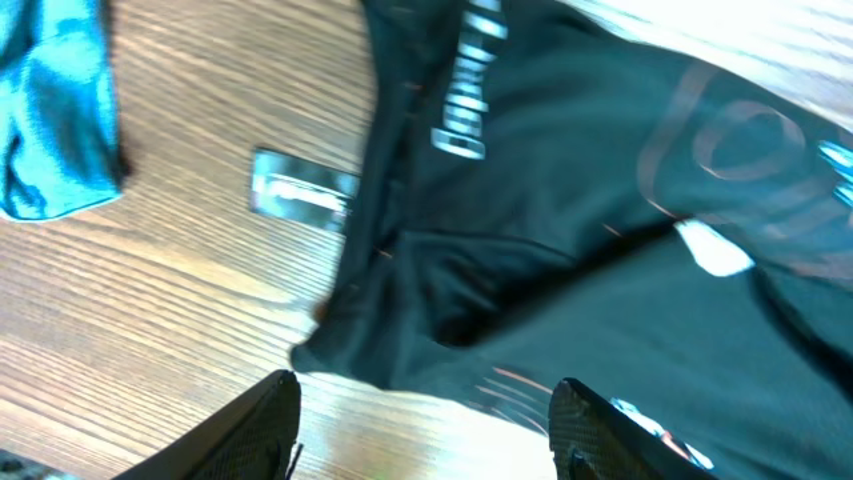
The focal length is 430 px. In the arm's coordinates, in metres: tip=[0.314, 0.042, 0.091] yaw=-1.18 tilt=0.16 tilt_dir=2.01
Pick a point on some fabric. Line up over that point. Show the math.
Fabric: at (564, 138)
Going straight down, the gripper lands at: (460, 229)
Gap right in the picture ≈ 0.036 m
Gap up in the picture ≈ 0.037 m
Picture right, in the arm's axes = (cos(yaw), sin(yaw)) = (cos(-1.18), sin(-1.18)) = (0.381, -0.925)
Picture up, in the arm's axes = (-sin(yaw), cos(yaw)) = (0.925, 0.381)
Move = gap right × picture right + gap up × picture up = 0.036 × (0.381, -0.925) + 0.037 × (0.925, 0.381) = (0.048, -0.019) m
New position = tip + move = (0.314, 0.042) + (0.048, -0.019) = (0.362, 0.023) m
Distance to move = √(0.048² + (-0.019)²) = 0.052 m
Lined up before moving (within 0.02 m)? 0.052 ≥ 0.02, so no
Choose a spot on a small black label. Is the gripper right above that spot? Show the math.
Small black label: at (303, 192)
Going straight down, the gripper lands at: (460, 229)
Gap right in the picture ≈ -0.071 m
Gap up in the picture ≈ 0.006 m
Picture right, in the arm's axes = (cos(yaw), sin(yaw)) = (cos(-1.18), sin(-1.18)) = (0.381, -0.925)
Picture up, in the arm's axes = (-sin(yaw), cos(yaw)) = (0.925, 0.381)
Move = gap right × picture right + gap up × picture up = -0.071 × (0.381, -0.925) + 0.006 × (0.925, 0.381) = (-0.022, 0.068) m
New position = tip + move = (0.314, 0.042) + (-0.022, 0.068) = (0.292, 0.110) m
Distance to move = √((-0.022)² + 0.068²) = 0.071 m
Lined up (within 0.02 m)? 0.071 ≥ 0.02, so no
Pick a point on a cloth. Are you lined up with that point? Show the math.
Cloth: at (60, 172)
Going straight down, the gripper lands at: (460, 229)
Gap right in the picture ≈ -0.163 m
Gap up in the picture ≈ 0.019 m
Picture right, in the arm's axes = (cos(yaw), sin(yaw)) = (cos(-1.18), sin(-1.18)) = (0.381, -0.925)
Picture up, in the arm's axes = (-sin(yaw), cos(yaw)) = (0.925, 0.381)
Move = gap right × picture right + gap up × picture up = -0.163 × (0.381, -0.925) + 0.019 × (0.925, 0.381) = (-0.045, 0.158) m
New position = tip + move = (0.314, 0.042) + (-0.045, 0.158) = (0.269, 0.200) m
Distance to move = √((-0.045)² + 0.158²) = 0.164 m
Lined up (within 0.02 m)? 0.164 ≥ 0.02, so no
